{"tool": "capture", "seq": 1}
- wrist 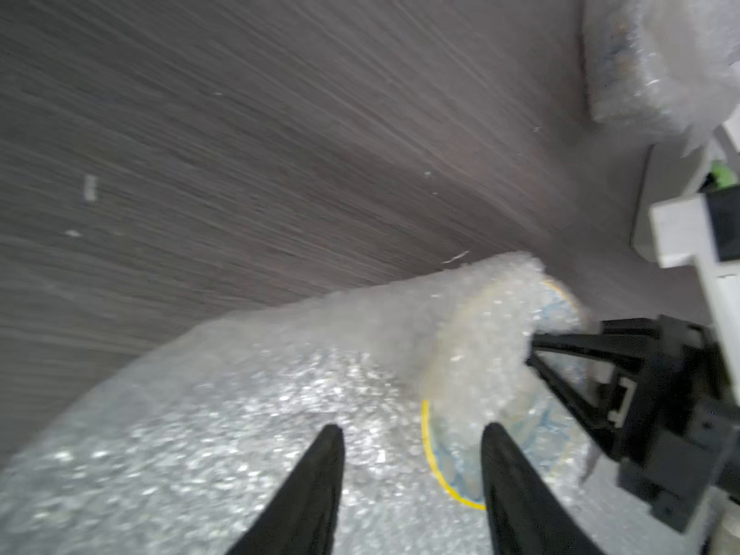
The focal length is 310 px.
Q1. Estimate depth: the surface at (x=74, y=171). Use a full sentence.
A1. The distance between the camera and the surface at (x=74, y=171) comes out to 13.0cm.

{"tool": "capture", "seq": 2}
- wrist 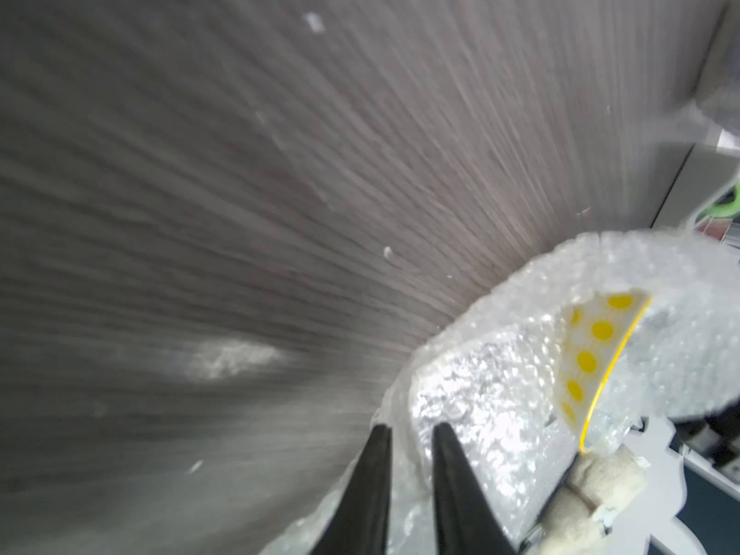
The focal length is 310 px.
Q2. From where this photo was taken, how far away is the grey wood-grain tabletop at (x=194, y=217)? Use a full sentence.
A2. From the viewpoint of this photo, the grey wood-grain tabletop at (x=194, y=217) is 6.1cm away.

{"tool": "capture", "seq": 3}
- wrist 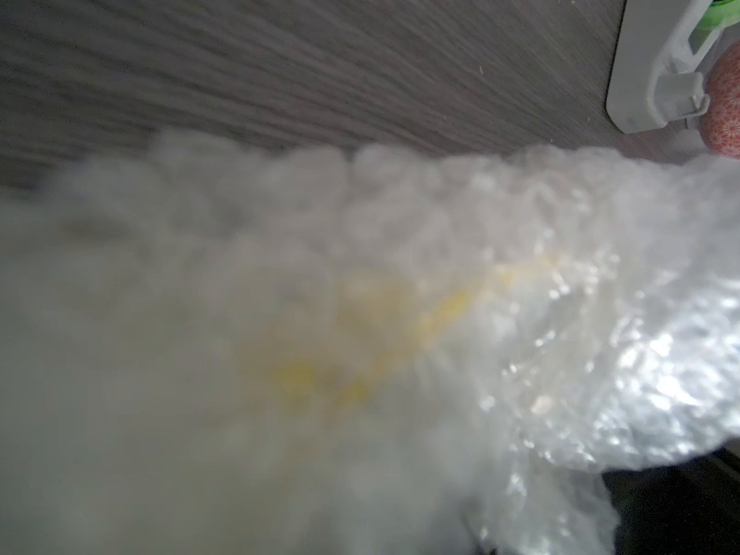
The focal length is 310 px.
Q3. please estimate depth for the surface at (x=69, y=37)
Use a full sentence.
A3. Measured from the camera, the surface at (x=69, y=37) is 6.1cm away.

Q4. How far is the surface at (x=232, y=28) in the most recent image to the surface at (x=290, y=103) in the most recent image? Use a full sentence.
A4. Measured point to point, the surface at (x=232, y=28) in the most recent image and the surface at (x=290, y=103) in the most recent image are 1.8cm apart.

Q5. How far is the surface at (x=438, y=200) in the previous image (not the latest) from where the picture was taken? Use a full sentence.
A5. The distance from the camera to the surface at (x=438, y=200) in the previous image (not the latest) is 9.6cm.

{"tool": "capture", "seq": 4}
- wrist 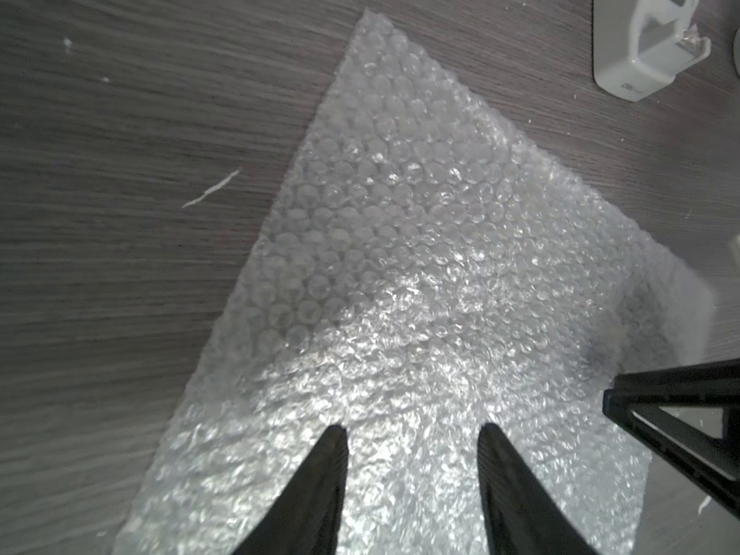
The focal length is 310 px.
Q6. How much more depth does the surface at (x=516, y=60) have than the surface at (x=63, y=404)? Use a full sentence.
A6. The depth gap between the surface at (x=63, y=404) and the farther surface at (x=516, y=60) is 4.8cm.

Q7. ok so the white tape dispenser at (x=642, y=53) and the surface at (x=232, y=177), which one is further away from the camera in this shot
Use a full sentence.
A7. Of the white tape dispenser at (x=642, y=53) and the surface at (x=232, y=177), the camera is farther from the white tape dispenser at (x=642, y=53).

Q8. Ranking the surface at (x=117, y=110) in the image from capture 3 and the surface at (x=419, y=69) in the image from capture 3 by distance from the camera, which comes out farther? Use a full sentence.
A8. Of the surface at (x=117, y=110) in the image from capture 3 and the surface at (x=419, y=69) in the image from capture 3, the one sitting further away is the surface at (x=419, y=69) in the image from capture 3.

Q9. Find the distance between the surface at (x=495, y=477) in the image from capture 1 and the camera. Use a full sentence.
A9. The range from the camera to the surface at (x=495, y=477) in the image from capture 1 is 8.0cm.

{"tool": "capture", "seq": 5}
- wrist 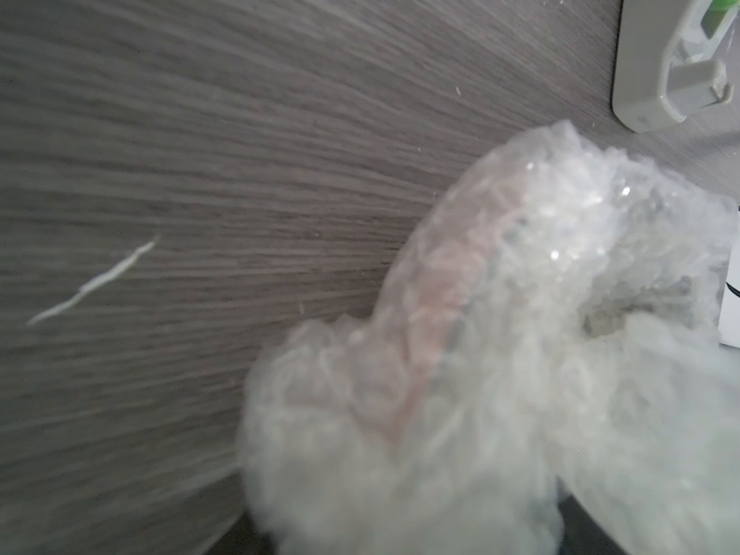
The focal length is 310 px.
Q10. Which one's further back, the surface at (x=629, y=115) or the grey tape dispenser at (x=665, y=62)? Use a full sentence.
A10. Between the surface at (x=629, y=115) and the grey tape dispenser at (x=665, y=62), the more distant from the lens is the surface at (x=629, y=115).

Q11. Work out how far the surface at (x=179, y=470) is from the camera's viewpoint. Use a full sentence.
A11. The distance between the camera and the surface at (x=179, y=470) comes out to 8.0cm.

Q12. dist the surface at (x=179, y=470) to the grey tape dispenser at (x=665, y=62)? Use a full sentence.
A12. The vector from the surface at (x=179, y=470) to the grey tape dispenser at (x=665, y=62) has a length of 25.0cm.

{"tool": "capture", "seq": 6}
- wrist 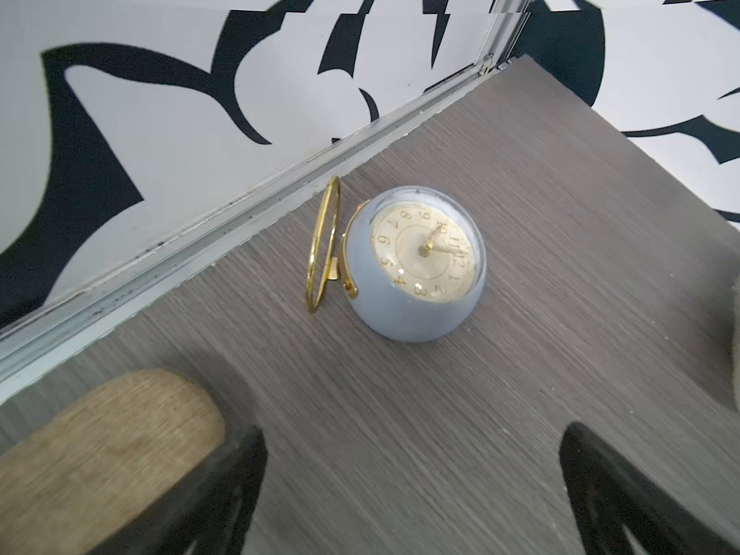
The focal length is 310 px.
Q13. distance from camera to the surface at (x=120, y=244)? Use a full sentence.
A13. The surface at (x=120, y=244) is at a depth of 24.2cm.

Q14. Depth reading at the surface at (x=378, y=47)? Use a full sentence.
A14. The depth at the surface at (x=378, y=47) is 29.7cm.

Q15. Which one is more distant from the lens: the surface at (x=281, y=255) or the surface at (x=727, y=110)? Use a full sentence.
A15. Out of the surface at (x=281, y=255) and the surface at (x=727, y=110), the one further from the camera is the surface at (x=727, y=110).

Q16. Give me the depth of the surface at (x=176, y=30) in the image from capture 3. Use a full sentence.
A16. In camera coordinates, the surface at (x=176, y=30) in the image from capture 3 has a depth of 6.8cm.

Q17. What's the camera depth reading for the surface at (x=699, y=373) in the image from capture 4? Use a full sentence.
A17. Relative to the camera, the surface at (x=699, y=373) in the image from capture 4 sits at a depth of 13.9cm.

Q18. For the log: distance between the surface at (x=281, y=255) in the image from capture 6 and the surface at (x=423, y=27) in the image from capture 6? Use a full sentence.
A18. A string stretched from the surface at (x=281, y=255) in the image from capture 6 to the surface at (x=423, y=27) in the image from capture 6 would measure 27.1cm.

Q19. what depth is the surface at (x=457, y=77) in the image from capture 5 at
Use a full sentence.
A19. The distance between the camera and the surface at (x=457, y=77) in the image from capture 5 comes out to 10.0cm.

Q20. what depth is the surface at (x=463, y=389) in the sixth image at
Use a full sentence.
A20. The distance between the camera and the surface at (x=463, y=389) in the sixth image comes out to 21.7cm.

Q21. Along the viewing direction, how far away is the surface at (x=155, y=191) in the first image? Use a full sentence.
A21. The distance from the camera to the surface at (x=155, y=191) in the first image is 14.0cm.

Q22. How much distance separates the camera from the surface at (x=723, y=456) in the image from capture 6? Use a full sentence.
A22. Measured from the camera, the surface at (x=723, y=456) in the image from capture 6 is 21.7cm away.

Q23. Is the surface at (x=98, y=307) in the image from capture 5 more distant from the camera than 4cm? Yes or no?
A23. Yes.

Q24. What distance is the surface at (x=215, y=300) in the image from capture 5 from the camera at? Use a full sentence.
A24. The surface at (x=215, y=300) in the image from capture 5 sits 7.7cm from the camera.

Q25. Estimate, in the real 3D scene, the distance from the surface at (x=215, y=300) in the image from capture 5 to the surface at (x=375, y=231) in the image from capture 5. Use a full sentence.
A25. The surface at (x=375, y=231) in the image from capture 5 lies at a distance from the surface at (x=215, y=300) in the image from capture 5 of about 4.5cm.

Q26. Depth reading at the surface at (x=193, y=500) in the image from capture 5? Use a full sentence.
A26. The distance between the camera and the surface at (x=193, y=500) in the image from capture 5 comes out to 8.3cm.

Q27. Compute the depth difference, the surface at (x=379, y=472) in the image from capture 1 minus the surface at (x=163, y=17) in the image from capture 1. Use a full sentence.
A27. From the camera, the surface at (x=379, y=472) in the image from capture 1 is more distant than the surface at (x=163, y=17) in the image from capture 1 by 5.6cm.

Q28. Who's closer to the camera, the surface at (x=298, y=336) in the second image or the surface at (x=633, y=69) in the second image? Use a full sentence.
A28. Comparing the surface at (x=298, y=336) in the second image with the surface at (x=633, y=69) in the second image, the nearer to the camera is the surface at (x=298, y=336) in the second image.

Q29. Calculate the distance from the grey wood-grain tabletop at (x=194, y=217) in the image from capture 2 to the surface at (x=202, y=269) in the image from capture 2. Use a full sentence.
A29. The distance of the grey wood-grain tabletop at (x=194, y=217) in the image from capture 2 from the surface at (x=202, y=269) in the image from capture 2 is about 1.0cm.

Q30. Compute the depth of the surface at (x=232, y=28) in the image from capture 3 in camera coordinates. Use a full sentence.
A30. The surface at (x=232, y=28) in the image from capture 3 lies at roughly 7.2cm from the camera.

